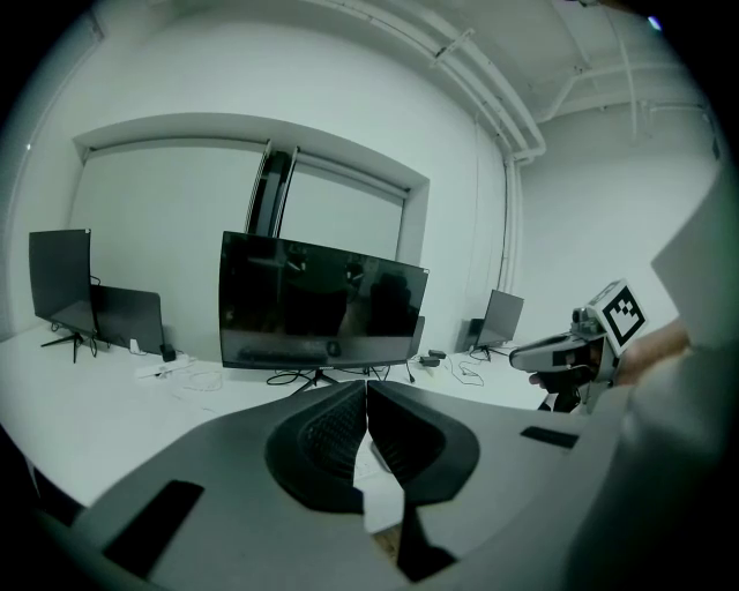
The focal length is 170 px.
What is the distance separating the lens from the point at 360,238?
2.991ft

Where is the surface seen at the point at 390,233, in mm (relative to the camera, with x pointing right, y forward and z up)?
(149, 986, 361)

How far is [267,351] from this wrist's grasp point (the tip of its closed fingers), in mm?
418

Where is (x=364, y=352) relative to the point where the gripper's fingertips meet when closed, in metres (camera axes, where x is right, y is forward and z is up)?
(-0.011, 0.422, -0.127)

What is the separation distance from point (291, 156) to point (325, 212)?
1.165 feet

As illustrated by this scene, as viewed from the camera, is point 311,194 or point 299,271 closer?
point 299,271

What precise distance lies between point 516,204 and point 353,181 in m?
1.545

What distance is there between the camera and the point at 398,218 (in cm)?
99.4

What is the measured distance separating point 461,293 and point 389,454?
3.843ft

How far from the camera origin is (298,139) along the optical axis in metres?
0.607

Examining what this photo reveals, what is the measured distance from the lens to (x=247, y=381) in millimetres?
471

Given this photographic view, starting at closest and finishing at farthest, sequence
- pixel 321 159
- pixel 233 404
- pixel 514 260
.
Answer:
pixel 233 404
pixel 321 159
pixel 514 260

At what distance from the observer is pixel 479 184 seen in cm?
104.1

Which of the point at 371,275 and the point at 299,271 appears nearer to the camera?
the point at 299,271

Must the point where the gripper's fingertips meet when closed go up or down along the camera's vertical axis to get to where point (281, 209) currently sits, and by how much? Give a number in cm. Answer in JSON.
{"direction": "up", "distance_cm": 45.7}

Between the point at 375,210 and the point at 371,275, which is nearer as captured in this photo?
the point at 371,275

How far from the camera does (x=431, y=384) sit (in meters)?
0.648

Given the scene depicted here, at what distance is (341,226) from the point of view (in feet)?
2.816

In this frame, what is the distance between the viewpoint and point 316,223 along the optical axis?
80.6cm

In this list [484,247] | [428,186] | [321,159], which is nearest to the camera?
[321,159]

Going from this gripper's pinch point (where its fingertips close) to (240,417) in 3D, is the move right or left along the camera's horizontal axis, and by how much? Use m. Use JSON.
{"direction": "left", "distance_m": 0.056}

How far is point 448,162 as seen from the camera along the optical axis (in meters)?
0.877

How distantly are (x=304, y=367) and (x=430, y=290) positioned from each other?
0.739 m

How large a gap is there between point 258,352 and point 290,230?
1.915 ft

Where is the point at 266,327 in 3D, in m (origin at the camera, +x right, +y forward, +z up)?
(-0.250, 0.404, -0.081)

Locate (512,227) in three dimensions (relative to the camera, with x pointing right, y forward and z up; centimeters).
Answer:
(130.9, 123.7, 60.2)

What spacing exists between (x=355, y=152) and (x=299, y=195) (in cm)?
33.6
